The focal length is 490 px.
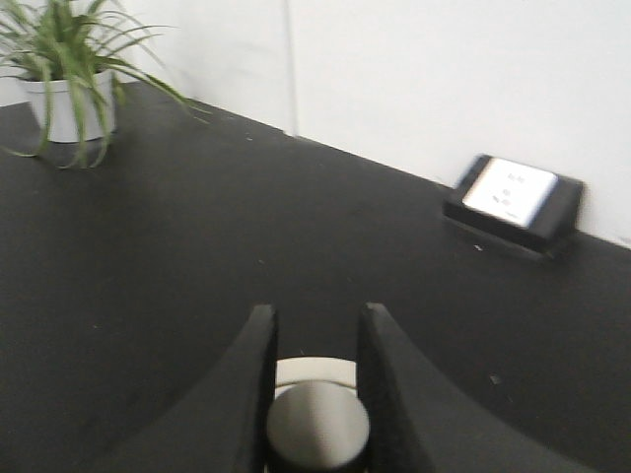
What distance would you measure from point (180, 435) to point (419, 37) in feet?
2.413

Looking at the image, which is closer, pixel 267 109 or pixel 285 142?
pixel 285 142

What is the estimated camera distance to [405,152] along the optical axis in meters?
0.824

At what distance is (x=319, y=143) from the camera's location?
974 millimetres

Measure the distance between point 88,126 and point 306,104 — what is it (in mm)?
454

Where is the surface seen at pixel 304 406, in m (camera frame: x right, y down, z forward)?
(-0.003, 0.037, 0.095)

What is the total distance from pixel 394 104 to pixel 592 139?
309 mm

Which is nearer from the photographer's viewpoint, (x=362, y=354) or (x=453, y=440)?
(x=453, y=440)

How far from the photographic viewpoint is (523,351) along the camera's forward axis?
1.504 ft

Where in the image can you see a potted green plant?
(67, 74)

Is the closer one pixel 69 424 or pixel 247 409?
pixel 247 409

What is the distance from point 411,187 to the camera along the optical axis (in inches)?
30.49

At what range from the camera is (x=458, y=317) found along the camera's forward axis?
1.650 feet

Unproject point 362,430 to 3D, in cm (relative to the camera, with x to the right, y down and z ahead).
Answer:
(0.8, 4.0, 9.3)

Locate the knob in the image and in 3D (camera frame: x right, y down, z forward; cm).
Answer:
[317, 426], at (0.0, 3.9, 9.2)

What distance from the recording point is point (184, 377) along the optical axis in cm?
44.4

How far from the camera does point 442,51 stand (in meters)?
0.701

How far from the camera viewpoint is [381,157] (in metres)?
0.871

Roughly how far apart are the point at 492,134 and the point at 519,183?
9.2 cm
